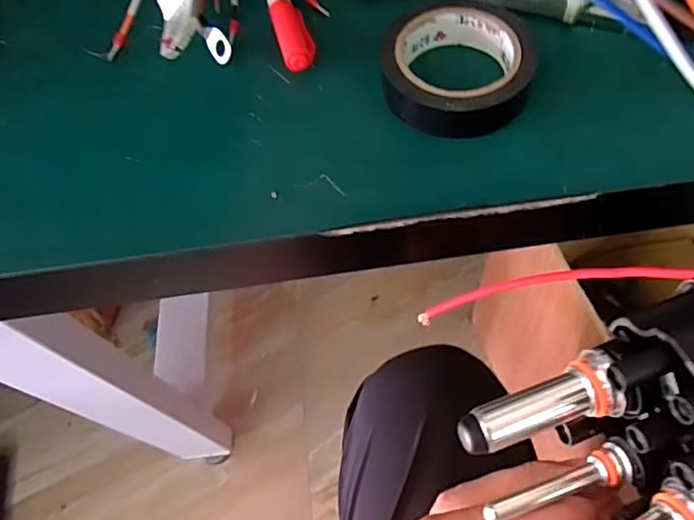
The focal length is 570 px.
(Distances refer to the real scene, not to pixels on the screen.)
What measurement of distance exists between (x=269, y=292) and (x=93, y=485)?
43.2cm

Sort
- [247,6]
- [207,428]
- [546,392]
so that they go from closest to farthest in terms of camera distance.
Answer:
[546,392] → [247,6] → [207,428]

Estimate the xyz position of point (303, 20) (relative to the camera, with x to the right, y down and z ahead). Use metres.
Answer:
(-0.021, -0.115, 0.268)

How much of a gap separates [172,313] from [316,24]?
71.5 cm

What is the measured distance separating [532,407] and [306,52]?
0.178 m

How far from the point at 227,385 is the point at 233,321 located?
0.380ft

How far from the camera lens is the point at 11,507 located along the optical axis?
99.3 cm

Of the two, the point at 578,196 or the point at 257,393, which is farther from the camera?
the point at 257,393

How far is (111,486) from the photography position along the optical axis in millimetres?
1011

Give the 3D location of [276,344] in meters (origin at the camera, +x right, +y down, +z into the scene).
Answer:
(-0.130, 0.157, 1.093)

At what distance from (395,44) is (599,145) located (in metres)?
0.094

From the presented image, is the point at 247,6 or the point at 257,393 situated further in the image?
the point at 257,393

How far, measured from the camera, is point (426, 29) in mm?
245

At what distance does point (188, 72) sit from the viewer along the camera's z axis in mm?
265

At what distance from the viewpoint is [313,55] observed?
255 millimetres

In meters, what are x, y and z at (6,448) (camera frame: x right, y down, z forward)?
(-0.593, 0.326, 1.056)

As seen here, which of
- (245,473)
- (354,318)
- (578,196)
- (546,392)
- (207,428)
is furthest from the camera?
(354,318)

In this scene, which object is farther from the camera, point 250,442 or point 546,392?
point 250,442

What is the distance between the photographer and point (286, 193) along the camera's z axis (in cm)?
23.1

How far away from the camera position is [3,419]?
1.070 meters

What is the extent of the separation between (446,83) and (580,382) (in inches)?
5.76

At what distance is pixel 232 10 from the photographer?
0.267 metres

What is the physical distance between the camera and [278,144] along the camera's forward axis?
0.241m
